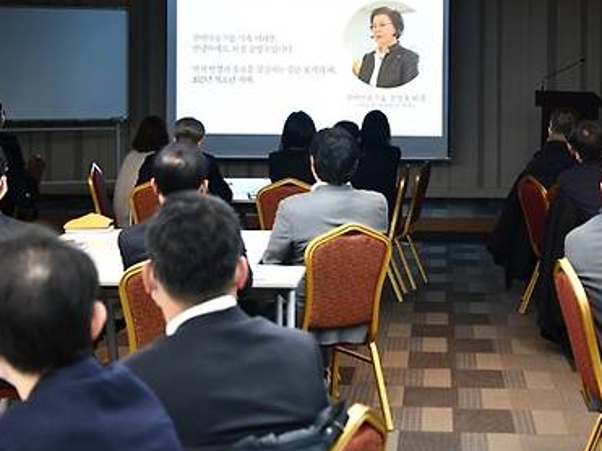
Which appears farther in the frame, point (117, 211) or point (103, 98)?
point (103, 98)

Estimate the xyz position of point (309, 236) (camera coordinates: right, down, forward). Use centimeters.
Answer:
(3, 4, 594)

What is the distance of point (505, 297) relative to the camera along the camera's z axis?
32.6 feet

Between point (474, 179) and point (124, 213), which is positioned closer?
point (124, 213)

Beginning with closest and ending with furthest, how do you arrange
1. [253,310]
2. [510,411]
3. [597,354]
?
[597,354] < [253,310] < [510,411]

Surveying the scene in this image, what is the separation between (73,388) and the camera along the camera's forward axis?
2.01 metres

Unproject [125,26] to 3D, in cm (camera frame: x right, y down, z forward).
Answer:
(-181, -205, 1491)

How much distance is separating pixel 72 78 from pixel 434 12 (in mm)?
3718

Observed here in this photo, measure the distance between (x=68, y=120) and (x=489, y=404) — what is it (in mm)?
9064

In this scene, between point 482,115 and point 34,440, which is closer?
point 34,440

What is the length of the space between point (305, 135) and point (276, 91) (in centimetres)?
479

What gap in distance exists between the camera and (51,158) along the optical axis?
1545 cm

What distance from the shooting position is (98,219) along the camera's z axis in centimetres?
695

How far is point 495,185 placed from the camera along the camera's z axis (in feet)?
50.0

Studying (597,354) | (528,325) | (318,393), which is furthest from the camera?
(528,325)

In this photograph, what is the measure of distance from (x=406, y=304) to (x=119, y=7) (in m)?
6.79

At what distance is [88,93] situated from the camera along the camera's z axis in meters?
14.8

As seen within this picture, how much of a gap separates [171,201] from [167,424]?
0.81 meters

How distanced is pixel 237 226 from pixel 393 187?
7171 millimetres

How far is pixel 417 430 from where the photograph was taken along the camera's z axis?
20.1ft

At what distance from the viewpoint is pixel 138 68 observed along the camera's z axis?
15426 millimetres

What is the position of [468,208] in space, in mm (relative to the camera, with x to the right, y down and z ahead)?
(1711, -175, 14826)

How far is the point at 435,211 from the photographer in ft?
48.0
